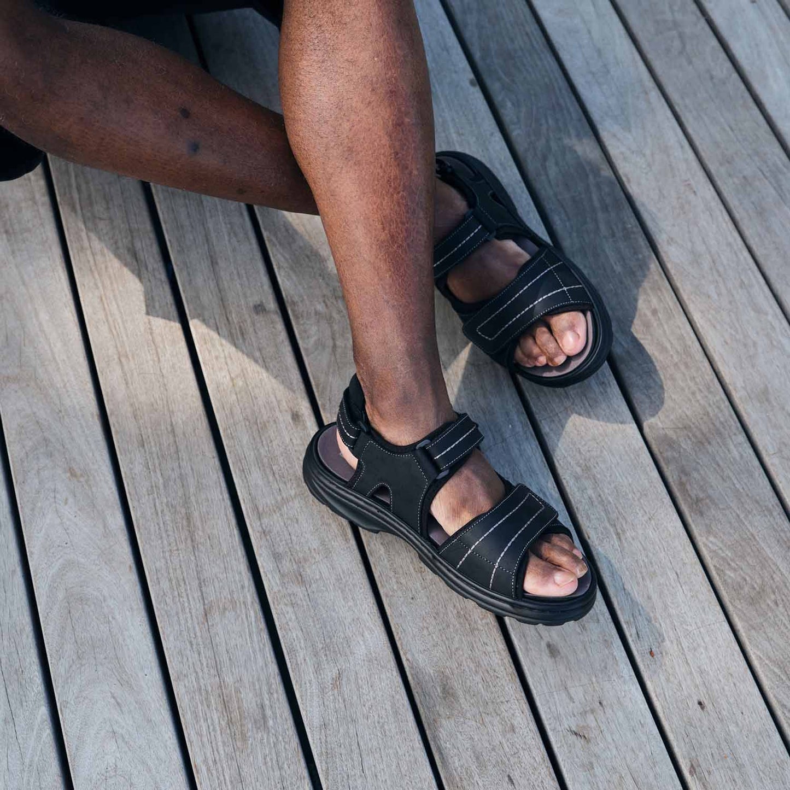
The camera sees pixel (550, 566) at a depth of 921 mm.
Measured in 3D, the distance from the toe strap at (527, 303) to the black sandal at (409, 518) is 221 mm.
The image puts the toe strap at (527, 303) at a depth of 990 mm.
